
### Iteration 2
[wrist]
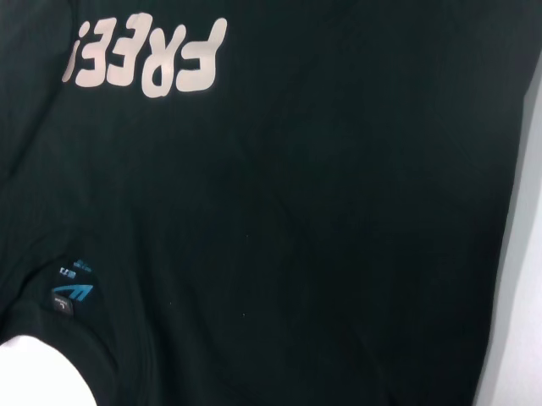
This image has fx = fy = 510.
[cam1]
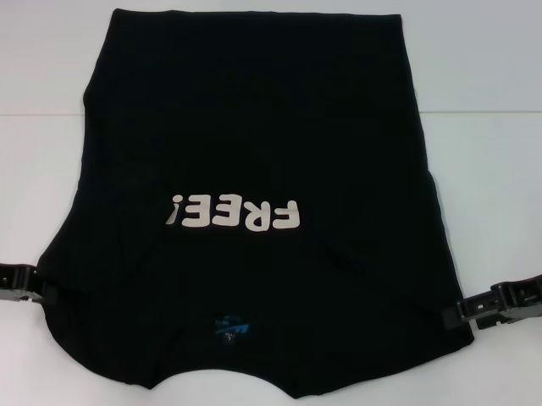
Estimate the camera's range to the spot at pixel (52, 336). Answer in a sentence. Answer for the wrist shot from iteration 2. In camera coordinates, the spot at pixel (52, 336) has a depth of 0.356 m.
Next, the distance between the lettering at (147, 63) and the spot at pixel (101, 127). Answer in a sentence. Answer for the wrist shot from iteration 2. The distance from the lettering at (147, 63) to the spot at pixel (101, 127) is 0.060 m.

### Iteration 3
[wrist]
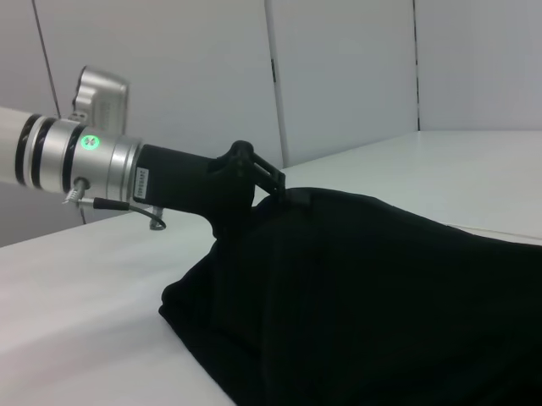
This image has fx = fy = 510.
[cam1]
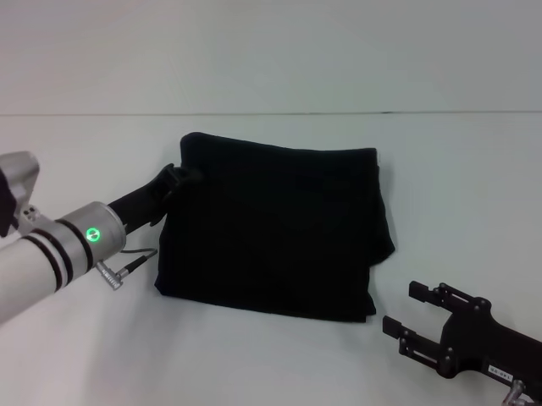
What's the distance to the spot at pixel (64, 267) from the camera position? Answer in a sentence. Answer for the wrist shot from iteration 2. Looking through the camera, the spot at pixel (64, 267) is about 0.365 m away.
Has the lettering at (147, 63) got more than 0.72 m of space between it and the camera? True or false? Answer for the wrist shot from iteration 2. False.
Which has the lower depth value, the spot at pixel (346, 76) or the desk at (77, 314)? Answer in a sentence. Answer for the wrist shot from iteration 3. Between the spot at pixel (346, 76) and the desk at (77, 314), the one more in the foreground is the desk at (77, 314).
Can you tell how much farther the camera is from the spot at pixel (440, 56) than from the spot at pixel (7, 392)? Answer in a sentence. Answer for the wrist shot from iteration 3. Subtracting the depth of the spot at pixel (7, 392) from that of the spot at pixel (440, 56) gives 0.803 m.
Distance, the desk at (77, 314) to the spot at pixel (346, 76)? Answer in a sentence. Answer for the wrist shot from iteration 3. The straight-line distance between the desk at (77, 314) and the spot at pixel (346, 76) is 0.819 m.
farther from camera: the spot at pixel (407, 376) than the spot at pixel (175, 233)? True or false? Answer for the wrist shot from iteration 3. False.
